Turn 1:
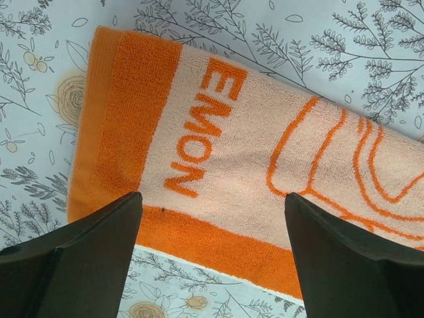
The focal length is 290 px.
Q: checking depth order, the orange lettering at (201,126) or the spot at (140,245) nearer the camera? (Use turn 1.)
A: orange lettering at (201,126)
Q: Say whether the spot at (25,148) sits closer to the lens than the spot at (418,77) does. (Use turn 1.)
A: nope
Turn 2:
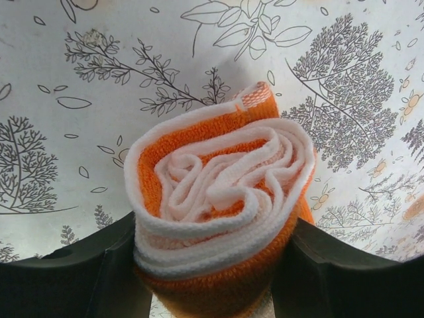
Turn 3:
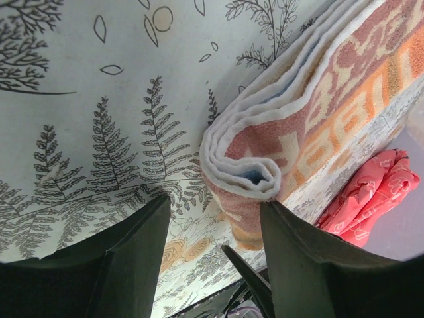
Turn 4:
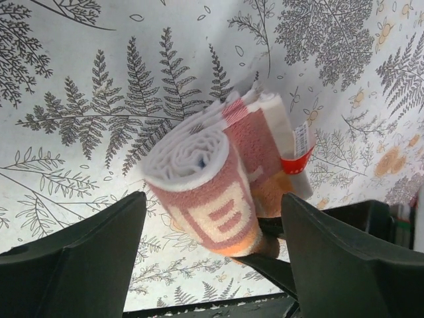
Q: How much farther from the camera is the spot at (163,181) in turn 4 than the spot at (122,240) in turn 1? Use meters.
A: 0.036
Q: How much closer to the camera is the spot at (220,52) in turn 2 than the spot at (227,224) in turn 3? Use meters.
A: 0.121
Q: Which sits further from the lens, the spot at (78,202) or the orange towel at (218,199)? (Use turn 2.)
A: spot at (78,202)
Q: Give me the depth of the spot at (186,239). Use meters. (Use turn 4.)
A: 0.248
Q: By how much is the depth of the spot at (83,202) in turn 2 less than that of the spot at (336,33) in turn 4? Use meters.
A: 0.086
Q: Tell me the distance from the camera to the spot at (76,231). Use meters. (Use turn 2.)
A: 0.139
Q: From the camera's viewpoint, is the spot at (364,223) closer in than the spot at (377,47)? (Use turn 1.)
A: nope
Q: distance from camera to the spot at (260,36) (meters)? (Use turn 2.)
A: 0.122
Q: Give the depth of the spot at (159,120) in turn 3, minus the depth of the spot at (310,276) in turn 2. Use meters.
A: 0.044
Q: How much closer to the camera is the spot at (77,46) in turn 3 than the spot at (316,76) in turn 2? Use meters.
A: 0.074
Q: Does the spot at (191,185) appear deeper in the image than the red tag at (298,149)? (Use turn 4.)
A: nope
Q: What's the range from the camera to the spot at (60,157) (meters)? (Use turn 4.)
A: 0.159
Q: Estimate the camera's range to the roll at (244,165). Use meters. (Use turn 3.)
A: 0.134
